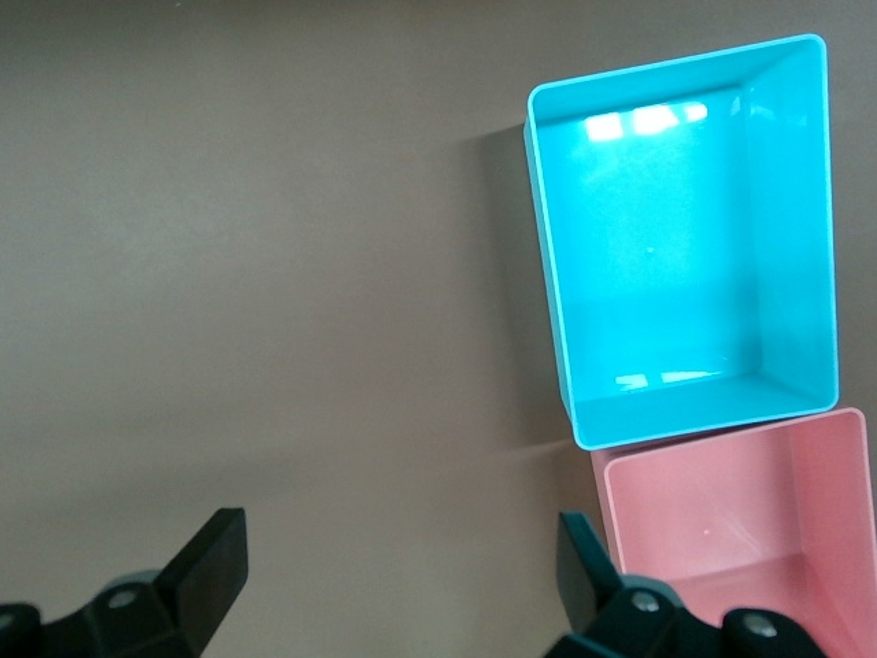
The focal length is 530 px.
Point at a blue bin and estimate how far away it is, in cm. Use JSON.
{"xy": [680, 177], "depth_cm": 53.6}
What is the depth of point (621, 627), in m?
0.098
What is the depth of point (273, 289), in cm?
56.0
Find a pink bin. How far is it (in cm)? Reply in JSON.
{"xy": [754, 517], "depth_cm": 60.6}
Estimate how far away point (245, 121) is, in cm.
52.7
